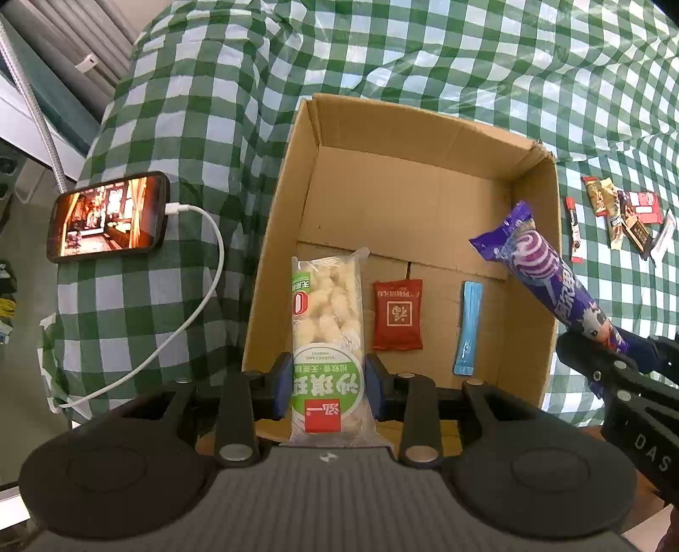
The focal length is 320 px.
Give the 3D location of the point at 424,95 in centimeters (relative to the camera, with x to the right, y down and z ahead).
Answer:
(14.5, -29.0, 41.0)

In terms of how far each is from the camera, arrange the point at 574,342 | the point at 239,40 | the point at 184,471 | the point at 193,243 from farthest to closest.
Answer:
1. the point at 239,40
2. the point at 193,243
3. the point at 574,342
4. the point at 184,471

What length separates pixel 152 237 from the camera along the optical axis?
24.3 centimetres

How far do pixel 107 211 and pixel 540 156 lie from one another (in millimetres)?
459

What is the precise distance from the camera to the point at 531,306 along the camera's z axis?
295 millimetres

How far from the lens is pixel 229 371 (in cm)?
34.9

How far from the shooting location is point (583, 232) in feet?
1.237

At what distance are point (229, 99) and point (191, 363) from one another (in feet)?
0.983

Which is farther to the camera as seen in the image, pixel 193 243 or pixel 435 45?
pixel 435 45

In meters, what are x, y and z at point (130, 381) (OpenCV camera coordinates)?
(-0.189, 0.092, 0.243)

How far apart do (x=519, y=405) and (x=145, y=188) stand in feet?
1.022

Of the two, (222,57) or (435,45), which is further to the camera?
(435,45)

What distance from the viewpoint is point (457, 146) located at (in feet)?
1.055

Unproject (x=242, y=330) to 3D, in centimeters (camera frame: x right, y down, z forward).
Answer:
(-10.9, 5.9, 37.8)

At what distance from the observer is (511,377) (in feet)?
1.002

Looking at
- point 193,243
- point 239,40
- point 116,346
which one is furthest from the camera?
point 239,40

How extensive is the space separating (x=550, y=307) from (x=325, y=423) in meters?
0.129

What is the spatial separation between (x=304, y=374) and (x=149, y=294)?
19.3 cm

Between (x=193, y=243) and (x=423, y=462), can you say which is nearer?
(x=423, y=462)

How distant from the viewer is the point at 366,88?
416 mm

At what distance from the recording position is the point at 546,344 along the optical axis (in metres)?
0.253

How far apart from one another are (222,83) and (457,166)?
0.311 meters

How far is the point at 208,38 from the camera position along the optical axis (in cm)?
29.1
